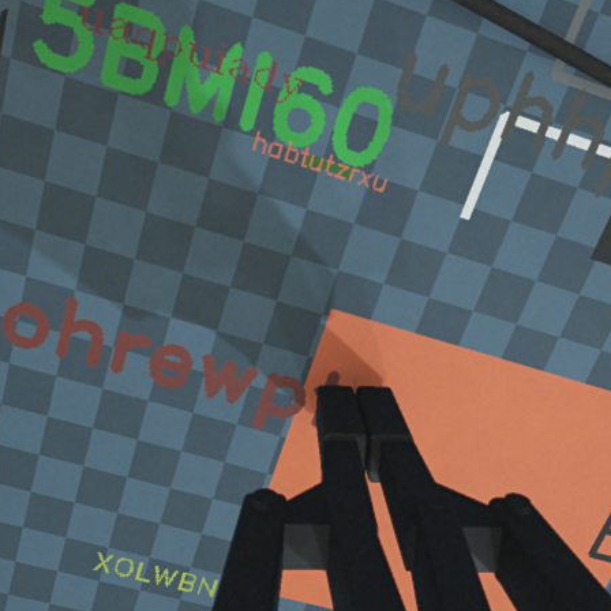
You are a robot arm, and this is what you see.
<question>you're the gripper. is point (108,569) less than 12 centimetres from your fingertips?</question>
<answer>yes</answer>
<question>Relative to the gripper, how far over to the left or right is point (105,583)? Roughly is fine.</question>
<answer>left by 7 centimetres</answer>
